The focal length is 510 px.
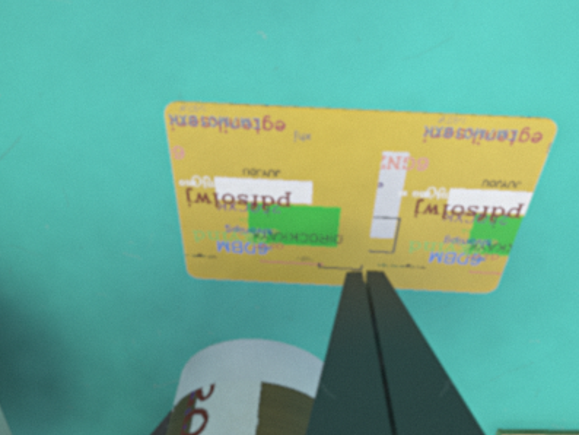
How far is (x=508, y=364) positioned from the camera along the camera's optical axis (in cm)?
16.4

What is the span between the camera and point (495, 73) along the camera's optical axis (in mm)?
105

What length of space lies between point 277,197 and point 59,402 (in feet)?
0.420

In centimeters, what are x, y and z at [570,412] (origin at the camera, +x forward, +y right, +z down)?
(17.8, 9.8, 6.8)

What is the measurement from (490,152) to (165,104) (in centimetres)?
7.3

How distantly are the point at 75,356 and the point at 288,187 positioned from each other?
0.102 m

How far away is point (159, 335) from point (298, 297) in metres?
0.048

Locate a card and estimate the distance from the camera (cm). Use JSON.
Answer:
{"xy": [352, 191], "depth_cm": 12.4}

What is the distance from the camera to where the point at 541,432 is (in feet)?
0.603

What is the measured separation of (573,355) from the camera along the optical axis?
15.9cm

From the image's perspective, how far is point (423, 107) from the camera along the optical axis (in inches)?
4.35

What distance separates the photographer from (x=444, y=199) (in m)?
0.124

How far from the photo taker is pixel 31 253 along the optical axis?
0.474 feet

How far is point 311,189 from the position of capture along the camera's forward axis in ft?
0.408

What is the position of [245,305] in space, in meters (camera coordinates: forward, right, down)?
(0.153, -0.013, 0.026)
